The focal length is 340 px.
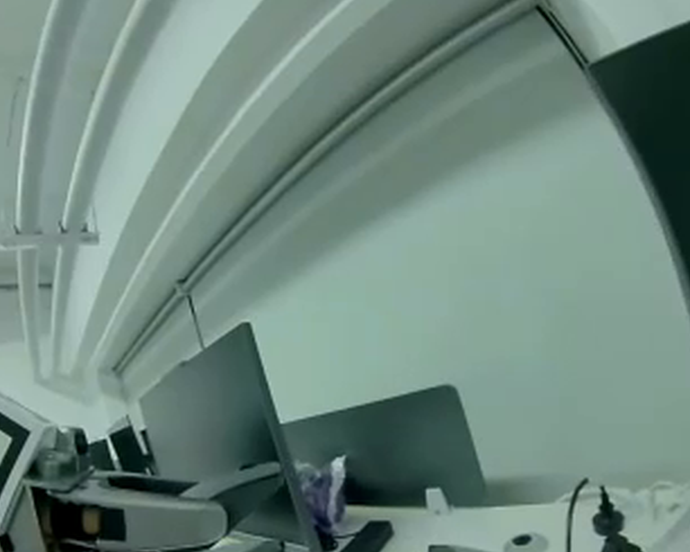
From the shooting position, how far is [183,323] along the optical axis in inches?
68.60

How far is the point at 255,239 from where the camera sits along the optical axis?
130.3 centimetres

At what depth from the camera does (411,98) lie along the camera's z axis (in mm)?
892

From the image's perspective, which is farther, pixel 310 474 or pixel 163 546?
pixel 310 474

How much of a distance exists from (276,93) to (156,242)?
882 mm

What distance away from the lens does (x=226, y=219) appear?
1.329 meters

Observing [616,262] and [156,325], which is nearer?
[616,262]

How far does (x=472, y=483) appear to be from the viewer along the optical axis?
49.1 cm

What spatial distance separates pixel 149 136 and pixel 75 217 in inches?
17.67

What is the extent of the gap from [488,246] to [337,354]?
0.553 m

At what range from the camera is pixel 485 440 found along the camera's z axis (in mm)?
729

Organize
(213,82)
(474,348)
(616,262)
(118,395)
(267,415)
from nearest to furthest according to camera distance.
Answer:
(267,415), (616,262), (474,348), (213,82), (118,395)

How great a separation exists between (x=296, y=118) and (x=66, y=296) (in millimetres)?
1717

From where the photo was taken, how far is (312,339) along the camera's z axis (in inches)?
43.91

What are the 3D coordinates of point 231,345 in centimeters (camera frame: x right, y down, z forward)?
(-15.4, 8.9, 44.1)

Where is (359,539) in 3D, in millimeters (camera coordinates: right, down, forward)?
(23, 457, 475)

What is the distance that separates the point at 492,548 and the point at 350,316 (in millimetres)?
732

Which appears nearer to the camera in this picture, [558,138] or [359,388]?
[558,138]

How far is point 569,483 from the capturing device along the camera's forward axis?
587 millimetres

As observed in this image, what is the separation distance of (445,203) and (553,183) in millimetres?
252

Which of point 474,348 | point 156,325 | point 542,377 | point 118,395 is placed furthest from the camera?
point 118,395

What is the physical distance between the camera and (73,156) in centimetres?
184.4

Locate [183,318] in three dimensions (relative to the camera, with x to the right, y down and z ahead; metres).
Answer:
(-0.867, 0.198, 1.745)
